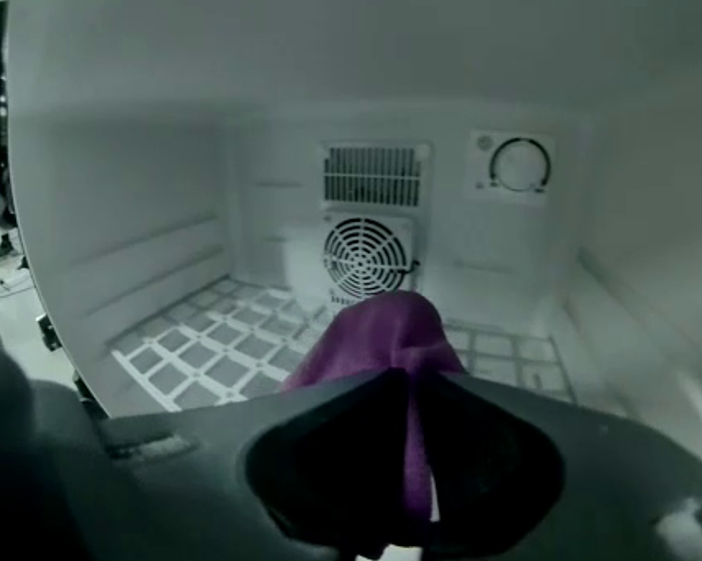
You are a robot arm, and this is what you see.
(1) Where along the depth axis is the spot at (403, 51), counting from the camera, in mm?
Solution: 87 millimetres.
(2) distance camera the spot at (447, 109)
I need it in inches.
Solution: 5.6 inches.
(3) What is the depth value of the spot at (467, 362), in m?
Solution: 0.170 metres.
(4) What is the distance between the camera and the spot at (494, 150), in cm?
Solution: 14.1 centimetres.
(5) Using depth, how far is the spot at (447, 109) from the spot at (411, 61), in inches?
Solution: 2.4 inches.
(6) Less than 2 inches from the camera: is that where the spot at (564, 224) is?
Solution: Nope.
